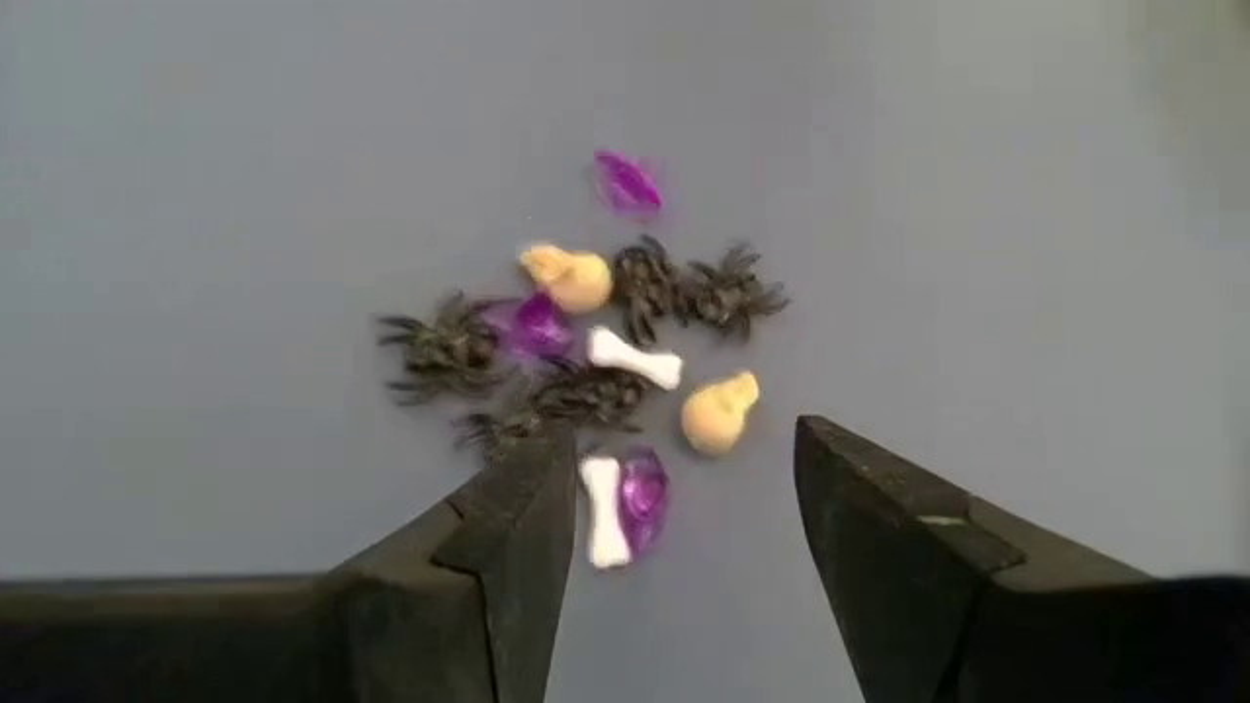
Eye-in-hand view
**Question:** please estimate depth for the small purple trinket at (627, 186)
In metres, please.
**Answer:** 0.181 metres.

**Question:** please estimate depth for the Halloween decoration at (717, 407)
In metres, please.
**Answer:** 0.157 metres.

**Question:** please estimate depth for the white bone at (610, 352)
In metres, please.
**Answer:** 0.160 metres.

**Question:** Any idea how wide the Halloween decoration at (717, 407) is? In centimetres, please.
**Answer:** 1.5 centimetres.

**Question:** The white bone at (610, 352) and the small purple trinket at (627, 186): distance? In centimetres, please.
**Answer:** 5.2 centimetres.

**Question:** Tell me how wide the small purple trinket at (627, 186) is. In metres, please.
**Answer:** 0.014 metres.

